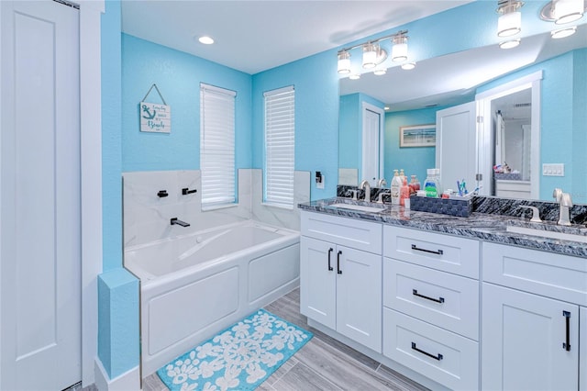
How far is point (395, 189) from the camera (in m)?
2.229
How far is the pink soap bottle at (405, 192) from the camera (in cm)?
216.1
